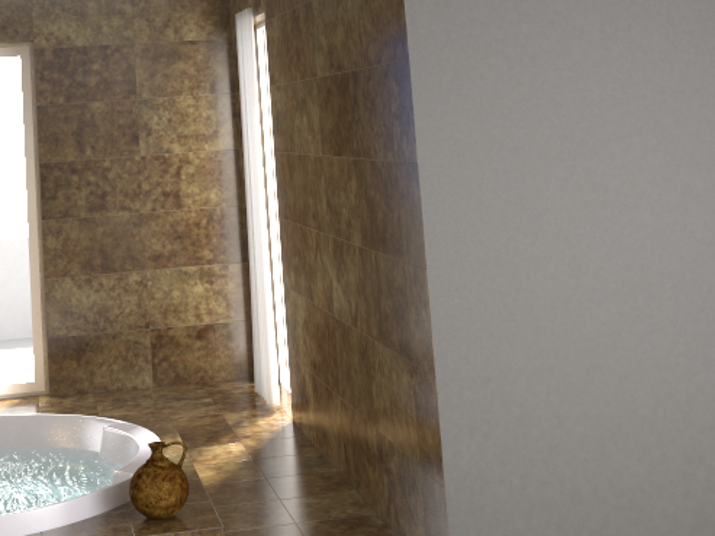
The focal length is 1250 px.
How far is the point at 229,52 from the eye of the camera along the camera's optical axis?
7994mm

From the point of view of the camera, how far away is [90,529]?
5.01 meters

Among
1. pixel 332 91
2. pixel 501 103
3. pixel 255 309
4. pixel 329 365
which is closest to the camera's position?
pixel 501 103

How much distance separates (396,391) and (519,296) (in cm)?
71

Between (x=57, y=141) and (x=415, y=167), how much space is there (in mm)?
3969

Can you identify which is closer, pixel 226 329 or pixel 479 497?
pixel 479 497

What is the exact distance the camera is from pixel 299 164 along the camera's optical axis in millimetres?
6293

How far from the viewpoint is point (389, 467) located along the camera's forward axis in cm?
520

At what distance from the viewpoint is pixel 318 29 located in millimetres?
5618

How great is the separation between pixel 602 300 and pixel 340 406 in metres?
1.70

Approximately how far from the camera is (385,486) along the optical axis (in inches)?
209

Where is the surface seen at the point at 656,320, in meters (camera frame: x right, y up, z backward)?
(1.03, -0.16, -4.66)

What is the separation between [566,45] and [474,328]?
3.39 feet

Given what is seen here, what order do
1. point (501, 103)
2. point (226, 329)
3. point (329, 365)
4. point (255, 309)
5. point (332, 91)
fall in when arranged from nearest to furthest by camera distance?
point (501, 103) < point (332, 91) < point (329, 365) < point (255, 309) < point (226, 329)

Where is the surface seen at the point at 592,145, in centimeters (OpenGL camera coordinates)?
(83, 43, -455)

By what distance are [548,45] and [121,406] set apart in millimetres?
4082

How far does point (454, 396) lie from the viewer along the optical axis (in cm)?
451

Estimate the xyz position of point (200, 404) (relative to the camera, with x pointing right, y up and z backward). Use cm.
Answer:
(-91, -77, -757)

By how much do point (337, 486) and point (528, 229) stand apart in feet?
6.12

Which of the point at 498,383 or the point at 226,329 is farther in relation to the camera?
the point at 226,329

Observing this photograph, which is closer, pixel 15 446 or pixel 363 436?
pixel 363 436

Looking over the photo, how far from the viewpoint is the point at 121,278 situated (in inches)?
314

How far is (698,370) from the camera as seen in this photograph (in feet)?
15.5
